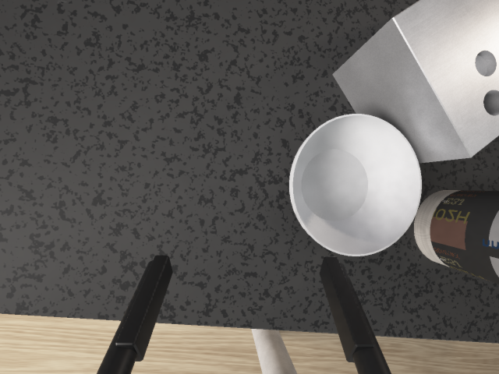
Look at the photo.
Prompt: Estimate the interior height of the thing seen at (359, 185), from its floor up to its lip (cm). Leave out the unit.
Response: 3.0

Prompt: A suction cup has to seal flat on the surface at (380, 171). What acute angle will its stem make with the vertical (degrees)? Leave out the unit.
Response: 50

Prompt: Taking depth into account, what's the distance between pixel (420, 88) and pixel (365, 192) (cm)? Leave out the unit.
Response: 8.0

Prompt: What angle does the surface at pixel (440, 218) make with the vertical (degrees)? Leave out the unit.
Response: 0

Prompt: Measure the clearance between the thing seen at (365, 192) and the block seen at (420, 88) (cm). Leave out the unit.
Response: 0.5

